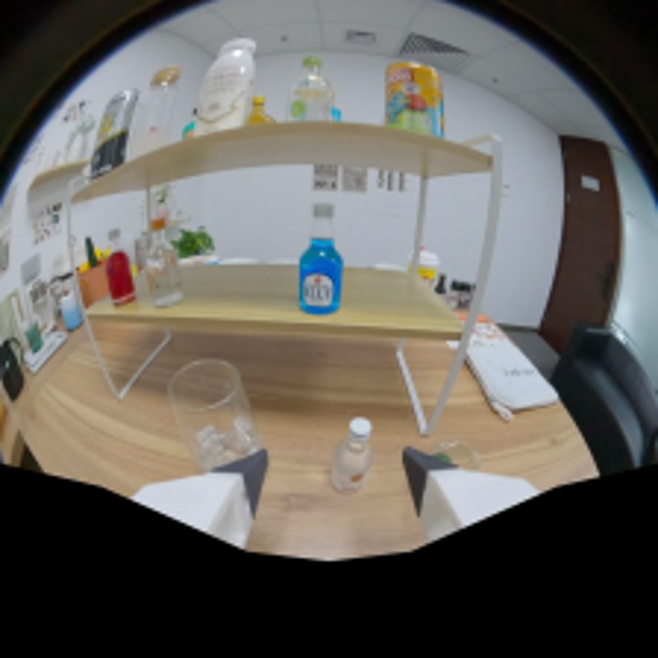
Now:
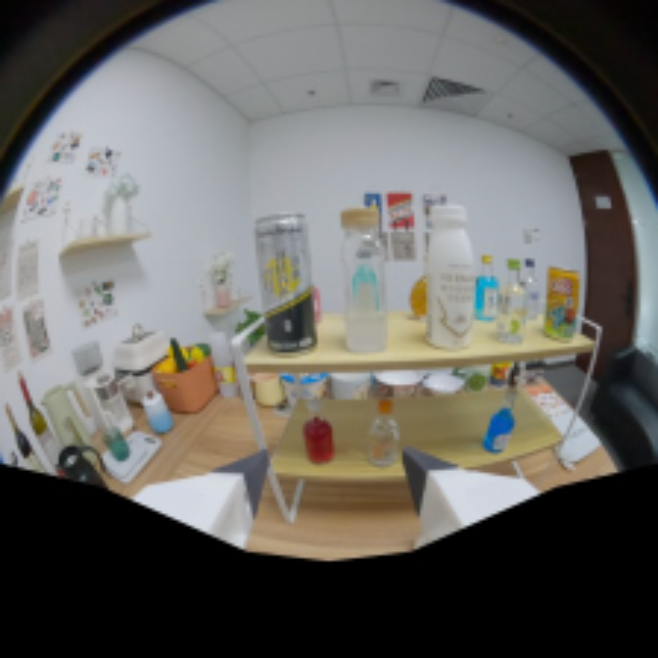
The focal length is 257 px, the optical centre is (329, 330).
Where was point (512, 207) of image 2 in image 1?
hidden
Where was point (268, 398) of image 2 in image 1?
hidden
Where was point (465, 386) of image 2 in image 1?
hidden
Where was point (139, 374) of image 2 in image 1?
[65, 278]
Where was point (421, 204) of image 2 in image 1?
hidden
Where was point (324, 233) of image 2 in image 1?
hidden
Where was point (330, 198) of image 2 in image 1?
hidden
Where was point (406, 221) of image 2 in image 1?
hidden
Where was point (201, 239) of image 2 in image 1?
hidden
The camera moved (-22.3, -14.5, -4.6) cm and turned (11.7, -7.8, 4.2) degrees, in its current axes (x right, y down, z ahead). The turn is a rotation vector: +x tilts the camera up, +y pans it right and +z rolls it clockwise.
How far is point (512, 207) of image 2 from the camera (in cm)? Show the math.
Same point in image 1: hidden, so can't triangulate
Estimated depth: about 163.0 cm
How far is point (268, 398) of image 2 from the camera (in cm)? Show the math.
Same point in image 1: hidden, so can't triangulate
Estimated depth: about 72.9 cm
